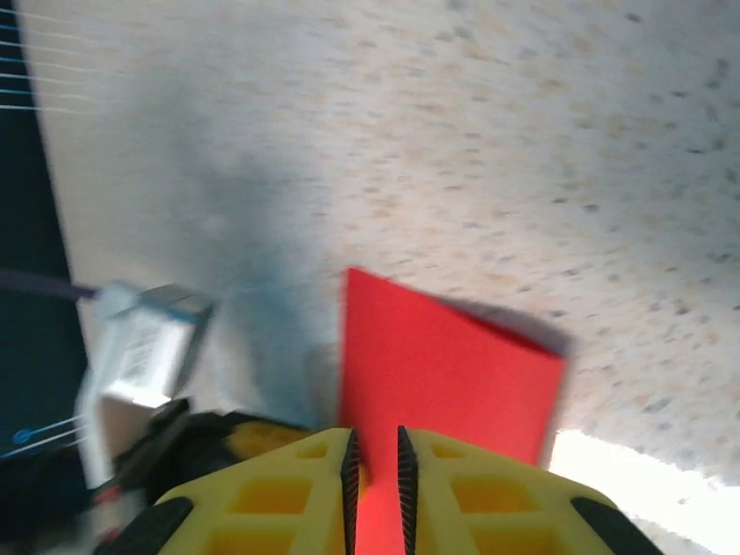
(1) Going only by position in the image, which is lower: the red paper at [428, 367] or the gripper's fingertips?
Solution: the gripper's fingertips
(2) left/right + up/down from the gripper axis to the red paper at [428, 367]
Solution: right 0.8 inches, down 1.3 inches
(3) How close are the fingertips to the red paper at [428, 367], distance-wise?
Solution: 3.1 inches
